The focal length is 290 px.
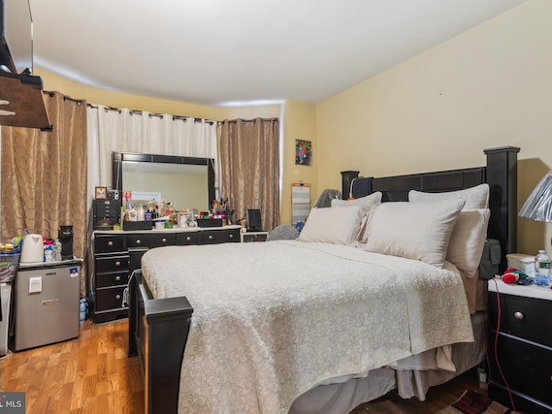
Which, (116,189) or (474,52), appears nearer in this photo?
(474,52)

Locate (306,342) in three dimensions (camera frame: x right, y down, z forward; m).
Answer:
(0.12, 0.55, 1.19)

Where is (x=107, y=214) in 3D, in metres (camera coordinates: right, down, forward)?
(-1.82, 0.08, 3.11)

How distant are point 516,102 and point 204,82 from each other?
2820 millimetres

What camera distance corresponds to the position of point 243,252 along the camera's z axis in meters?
2.14

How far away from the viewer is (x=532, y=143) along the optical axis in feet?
6.70

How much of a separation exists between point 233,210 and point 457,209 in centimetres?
261

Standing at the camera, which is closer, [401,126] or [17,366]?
[17,366]

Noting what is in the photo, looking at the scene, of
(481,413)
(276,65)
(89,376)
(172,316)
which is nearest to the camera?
(172,316)

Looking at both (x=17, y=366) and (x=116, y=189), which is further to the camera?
(x=116, y=189)

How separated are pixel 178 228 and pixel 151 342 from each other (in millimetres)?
2545

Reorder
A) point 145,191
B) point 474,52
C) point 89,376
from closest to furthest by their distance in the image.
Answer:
point 89,376
point 474,52
point 145,191

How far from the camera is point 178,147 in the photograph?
3658mm

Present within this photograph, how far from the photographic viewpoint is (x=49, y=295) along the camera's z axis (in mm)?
2400

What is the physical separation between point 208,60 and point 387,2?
1.60 meters

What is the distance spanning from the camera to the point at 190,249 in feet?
7.28

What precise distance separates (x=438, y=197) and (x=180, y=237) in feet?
8.27

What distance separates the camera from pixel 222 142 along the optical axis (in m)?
3.86

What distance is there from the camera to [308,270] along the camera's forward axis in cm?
157

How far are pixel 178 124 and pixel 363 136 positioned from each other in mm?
2264

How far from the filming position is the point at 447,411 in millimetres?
1586

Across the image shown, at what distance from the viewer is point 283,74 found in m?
3.11

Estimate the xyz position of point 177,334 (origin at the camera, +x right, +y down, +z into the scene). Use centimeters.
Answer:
(-34, 43, 98)
